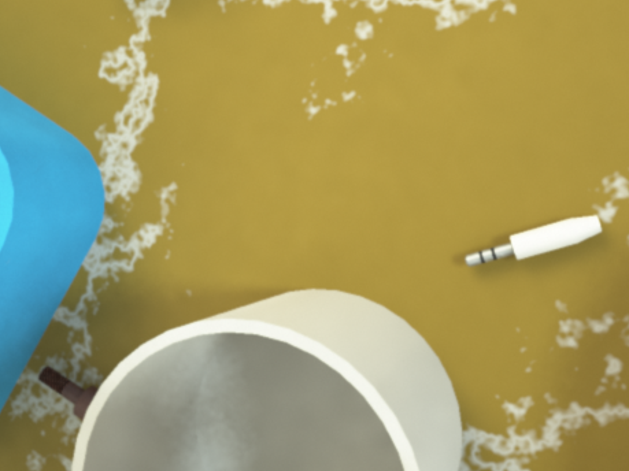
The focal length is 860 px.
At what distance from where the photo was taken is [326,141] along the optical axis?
26.8cm

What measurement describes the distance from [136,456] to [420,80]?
136 millimetres

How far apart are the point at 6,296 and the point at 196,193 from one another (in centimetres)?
6.7

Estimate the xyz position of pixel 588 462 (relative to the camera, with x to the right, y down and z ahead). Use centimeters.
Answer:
(7.8, 6.5, 25.1)

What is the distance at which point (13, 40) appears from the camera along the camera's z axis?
0.30m

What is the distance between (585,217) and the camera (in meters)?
0.24

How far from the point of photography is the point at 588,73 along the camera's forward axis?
0.25m

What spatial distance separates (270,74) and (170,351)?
98 millimetres

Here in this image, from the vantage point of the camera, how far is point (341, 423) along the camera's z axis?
0.27 meters

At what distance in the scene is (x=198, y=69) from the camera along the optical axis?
0.28 meters

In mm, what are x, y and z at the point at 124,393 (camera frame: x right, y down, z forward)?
(-48, 40, 216)

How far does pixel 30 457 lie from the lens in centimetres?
29.9

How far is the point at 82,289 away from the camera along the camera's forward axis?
0.957 ft
